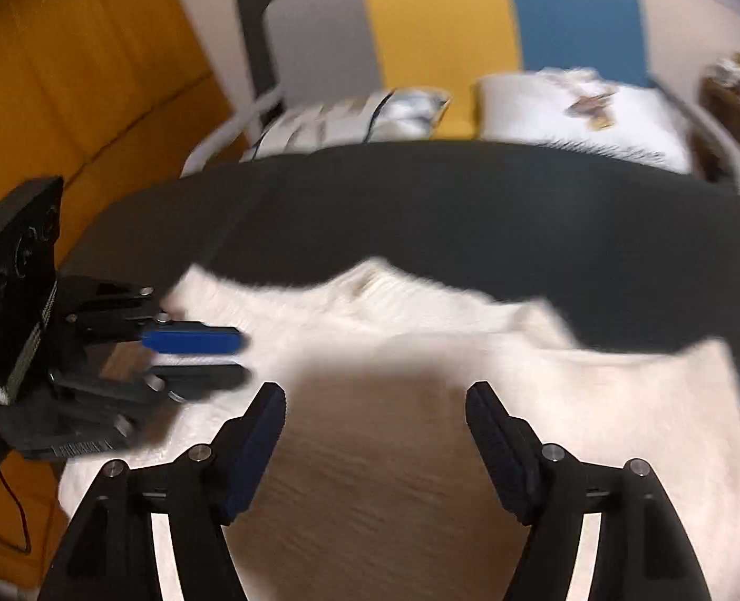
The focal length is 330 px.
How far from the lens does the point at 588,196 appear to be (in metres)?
0.24

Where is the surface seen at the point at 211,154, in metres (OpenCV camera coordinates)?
(-0.442, -0.408, 0.769)

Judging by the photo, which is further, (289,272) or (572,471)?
(289,272)

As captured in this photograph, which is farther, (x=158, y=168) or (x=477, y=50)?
(x=158, y=168)

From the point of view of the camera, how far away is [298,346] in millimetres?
193

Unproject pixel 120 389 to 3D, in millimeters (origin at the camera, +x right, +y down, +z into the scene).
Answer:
(-120, 42, 119)

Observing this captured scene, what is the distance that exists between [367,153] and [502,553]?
402 millimetres

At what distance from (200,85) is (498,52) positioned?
3.958 feet

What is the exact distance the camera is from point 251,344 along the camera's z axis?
0.659 ft

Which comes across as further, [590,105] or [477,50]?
[477,50]

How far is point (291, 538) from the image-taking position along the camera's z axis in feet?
0.40

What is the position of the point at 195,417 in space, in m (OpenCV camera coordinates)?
(-0.112, 0.075, 0.178)

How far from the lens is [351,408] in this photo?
0.16m

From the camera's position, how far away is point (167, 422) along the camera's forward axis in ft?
0.58

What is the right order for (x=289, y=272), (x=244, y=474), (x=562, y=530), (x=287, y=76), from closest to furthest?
(x=562, y=530), (x=244, y=474), (x=289, y=272), (x=287, y=76)

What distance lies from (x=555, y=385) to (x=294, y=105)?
1.13 m

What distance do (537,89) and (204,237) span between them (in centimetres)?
72.7

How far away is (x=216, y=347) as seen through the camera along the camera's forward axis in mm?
174

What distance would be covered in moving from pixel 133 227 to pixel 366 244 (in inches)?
20.86

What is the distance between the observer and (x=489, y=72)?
66.7 centimetres

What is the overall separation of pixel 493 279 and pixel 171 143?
136.1 cm

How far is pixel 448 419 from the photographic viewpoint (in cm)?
14.4

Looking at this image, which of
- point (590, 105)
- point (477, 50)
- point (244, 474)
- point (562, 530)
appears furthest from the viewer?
point (477, 50)
